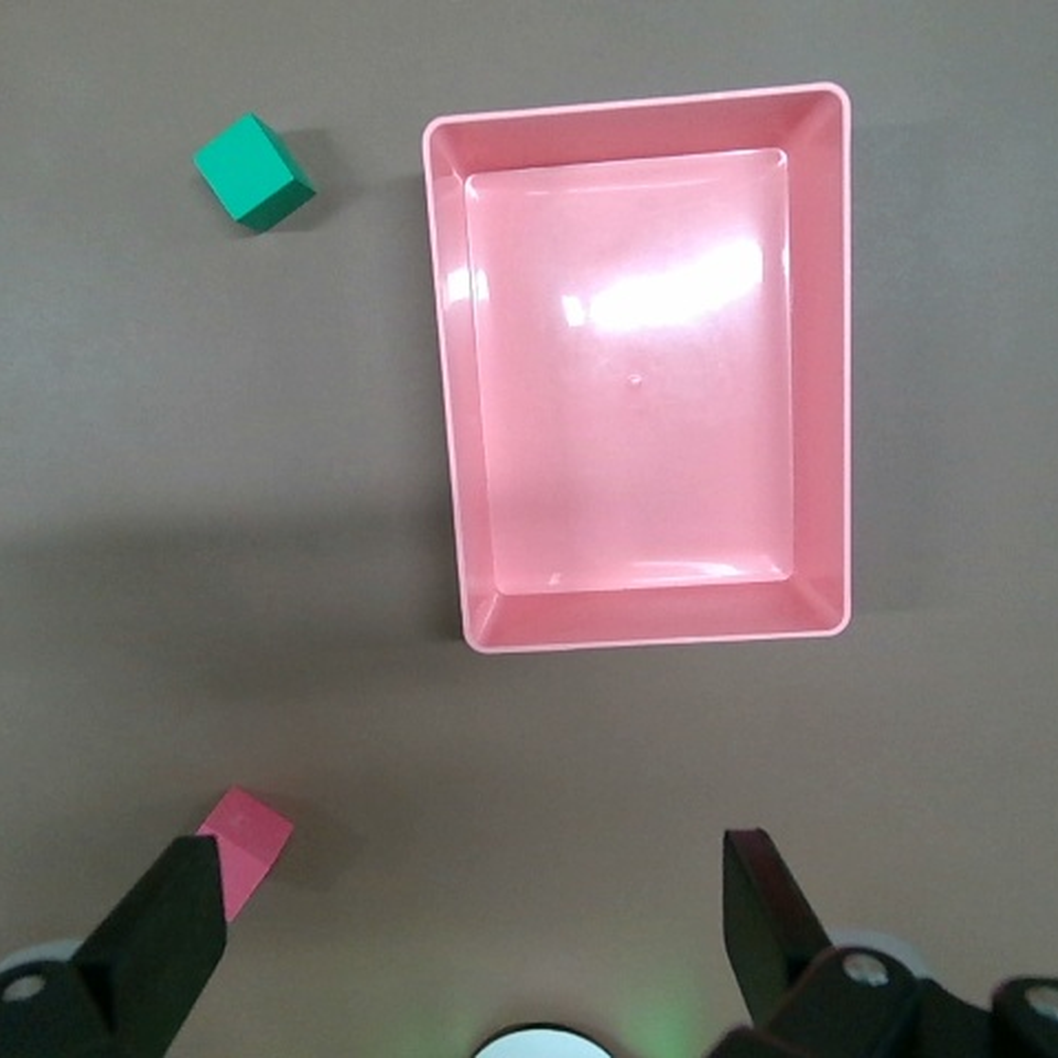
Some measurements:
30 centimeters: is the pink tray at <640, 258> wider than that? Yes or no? no
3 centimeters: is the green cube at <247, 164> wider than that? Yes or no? yes
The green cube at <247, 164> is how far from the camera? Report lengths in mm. 535 millimeters
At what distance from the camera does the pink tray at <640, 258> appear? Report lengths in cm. 58.1 centimeters
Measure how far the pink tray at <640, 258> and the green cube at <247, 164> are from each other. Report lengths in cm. 26.2 centimeters
